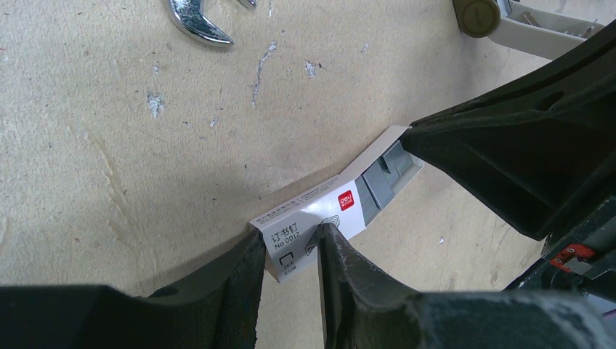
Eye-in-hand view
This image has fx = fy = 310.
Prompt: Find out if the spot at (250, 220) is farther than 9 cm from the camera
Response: Yes

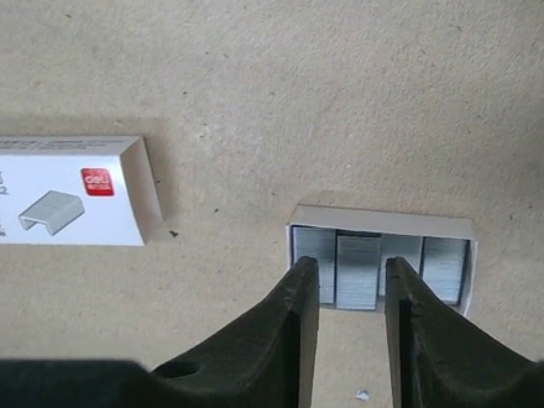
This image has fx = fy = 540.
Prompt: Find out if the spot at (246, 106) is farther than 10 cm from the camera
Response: Yes

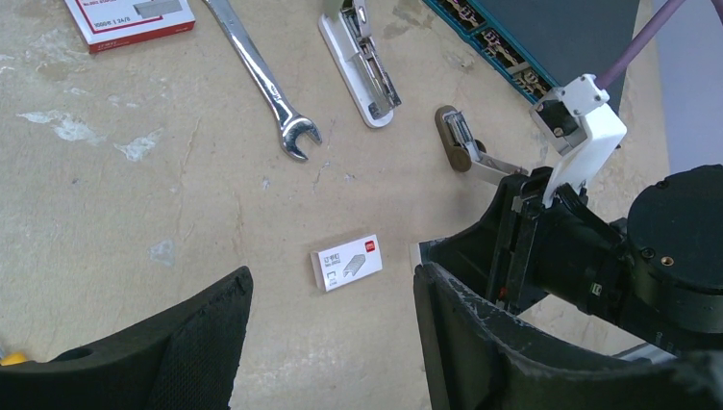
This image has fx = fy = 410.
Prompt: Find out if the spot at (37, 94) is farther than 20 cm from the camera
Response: Yes

